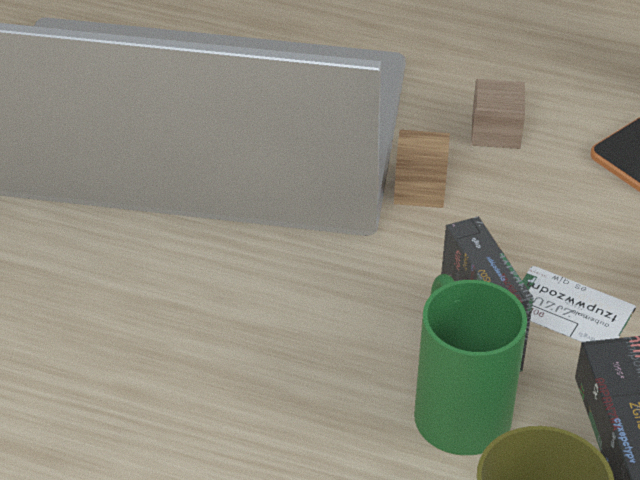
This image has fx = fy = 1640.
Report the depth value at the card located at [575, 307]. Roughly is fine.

1226 mm

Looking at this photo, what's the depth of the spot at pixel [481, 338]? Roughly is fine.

1135 mm

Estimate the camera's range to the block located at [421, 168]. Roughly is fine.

1276 mm

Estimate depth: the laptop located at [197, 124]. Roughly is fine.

1182 mm

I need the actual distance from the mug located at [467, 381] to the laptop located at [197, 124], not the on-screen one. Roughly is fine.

278 mm

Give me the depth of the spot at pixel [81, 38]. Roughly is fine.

1117 mm

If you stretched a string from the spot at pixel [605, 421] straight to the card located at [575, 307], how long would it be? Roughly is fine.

138 mm

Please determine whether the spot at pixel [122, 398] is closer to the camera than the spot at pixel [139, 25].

yes

